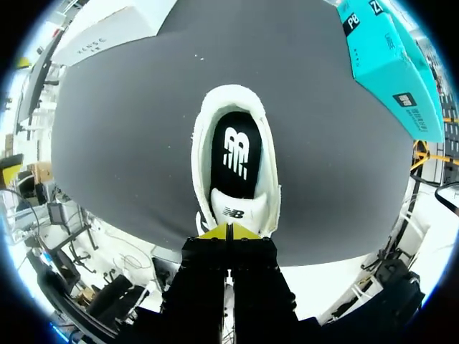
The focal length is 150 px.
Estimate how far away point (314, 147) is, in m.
0.219
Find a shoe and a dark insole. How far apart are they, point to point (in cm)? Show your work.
Shoe: at (237, 186), depth ≈ 18.5 cm
Dark insole: at (237, 142), depth ≈ 17.4 cm
Difference across the image ≈ 5.2 cm
Depth difference = 18.5 - 17.4 = 1.1 cm
Total distance = √(difference across the image² + depth difference²) = √(5.2² + 1.1²) = 5.3 cm
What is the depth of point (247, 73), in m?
0.200
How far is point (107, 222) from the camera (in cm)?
25.0
